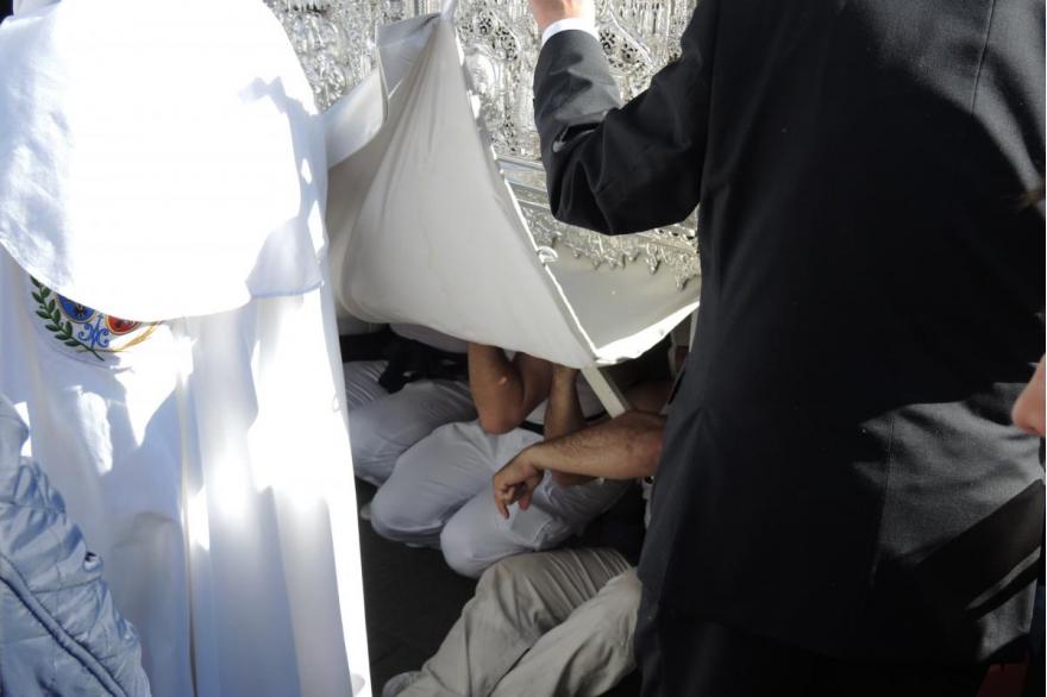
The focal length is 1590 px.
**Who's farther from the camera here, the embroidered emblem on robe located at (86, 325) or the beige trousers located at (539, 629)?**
the beige trousers

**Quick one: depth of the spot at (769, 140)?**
about 2.16 m

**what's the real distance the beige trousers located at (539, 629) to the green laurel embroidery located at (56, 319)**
about 1.20 m

